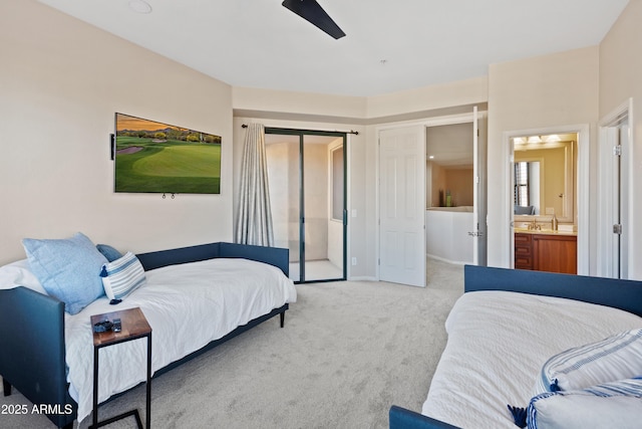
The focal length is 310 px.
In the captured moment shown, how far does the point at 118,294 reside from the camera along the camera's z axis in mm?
2016

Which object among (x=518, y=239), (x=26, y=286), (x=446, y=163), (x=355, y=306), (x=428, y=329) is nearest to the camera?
(x=26, y=286)

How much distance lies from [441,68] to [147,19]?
298 centimetres

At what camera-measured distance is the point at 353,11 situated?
8.02ft

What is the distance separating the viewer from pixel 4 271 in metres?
1.79

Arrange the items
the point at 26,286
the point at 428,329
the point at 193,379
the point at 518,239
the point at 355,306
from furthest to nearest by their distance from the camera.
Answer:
the point at 518,239
the point at 355,306
the point at 428,329
the point at 193,379
the point at 26,286

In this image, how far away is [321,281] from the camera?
183 inches

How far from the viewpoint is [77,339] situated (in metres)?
1.52

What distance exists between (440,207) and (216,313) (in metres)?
6.52

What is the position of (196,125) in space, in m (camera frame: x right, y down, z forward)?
(-1.43, -1.02, 3.51)

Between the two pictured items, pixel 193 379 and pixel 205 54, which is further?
pixel 205 54

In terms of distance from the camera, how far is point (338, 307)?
3.56 m

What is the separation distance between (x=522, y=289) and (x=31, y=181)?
11.8ft

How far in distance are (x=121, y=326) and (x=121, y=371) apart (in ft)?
0.96

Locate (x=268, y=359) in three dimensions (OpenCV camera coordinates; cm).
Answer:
(-41, 114, 242)

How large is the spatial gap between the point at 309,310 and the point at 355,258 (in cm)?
151

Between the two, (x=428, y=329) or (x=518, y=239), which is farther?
(x=518, y=239)

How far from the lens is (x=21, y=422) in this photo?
5.49 feet

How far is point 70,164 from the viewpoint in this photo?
245 centimetres

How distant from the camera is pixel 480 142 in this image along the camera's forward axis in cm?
419

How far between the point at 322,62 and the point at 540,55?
2.27 m

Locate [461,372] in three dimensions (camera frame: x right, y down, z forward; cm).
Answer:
(52, 58, 113)
